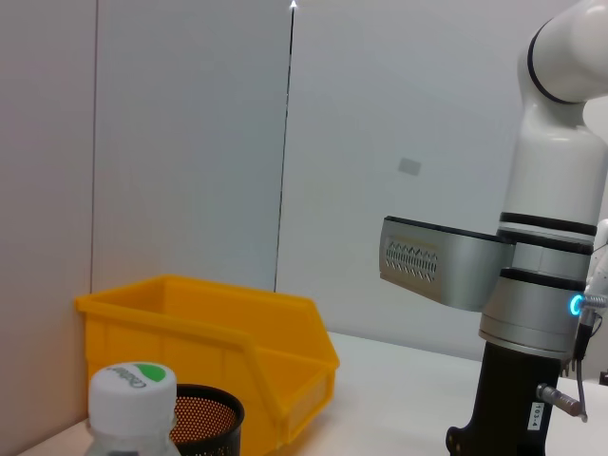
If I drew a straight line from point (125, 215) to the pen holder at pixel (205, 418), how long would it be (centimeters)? 26.1 cm or so.
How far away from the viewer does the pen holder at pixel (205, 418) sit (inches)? I'd estimate 15.6 in.
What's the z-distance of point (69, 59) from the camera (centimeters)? Point (69, 59) sits about 49.7 cm away.
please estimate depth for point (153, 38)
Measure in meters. Around 0.592 m.
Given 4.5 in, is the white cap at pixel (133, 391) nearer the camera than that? Nope.
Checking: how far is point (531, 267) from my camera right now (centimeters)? Close to 38.4 cm.
